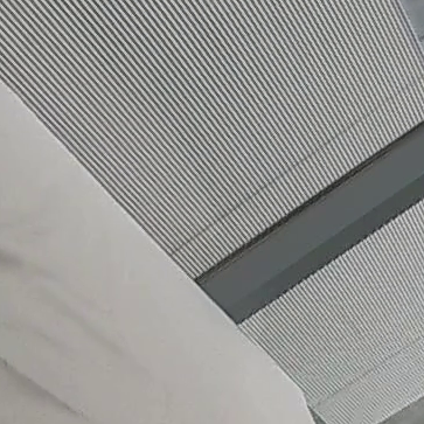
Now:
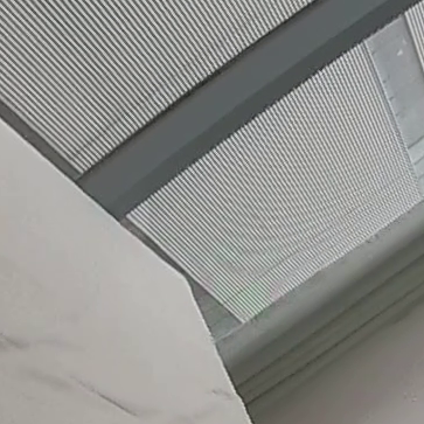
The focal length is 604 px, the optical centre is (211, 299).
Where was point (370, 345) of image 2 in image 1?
out of view
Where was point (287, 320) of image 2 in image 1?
out of view
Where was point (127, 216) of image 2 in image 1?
[242, 326]
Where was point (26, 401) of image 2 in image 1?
out of view
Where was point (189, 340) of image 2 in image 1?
out of view
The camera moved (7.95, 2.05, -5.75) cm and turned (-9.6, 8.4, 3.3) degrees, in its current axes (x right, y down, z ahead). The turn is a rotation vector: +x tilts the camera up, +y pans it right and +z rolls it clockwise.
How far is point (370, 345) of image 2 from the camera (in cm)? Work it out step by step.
Same point in image 1: out of view, so can't triangulate
Estimated depth ≈ 223.4 cm
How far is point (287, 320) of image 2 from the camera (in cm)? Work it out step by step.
Same point in image 1: out of view, so can't triangulate
Estimated depth ≈ 198.5 cm
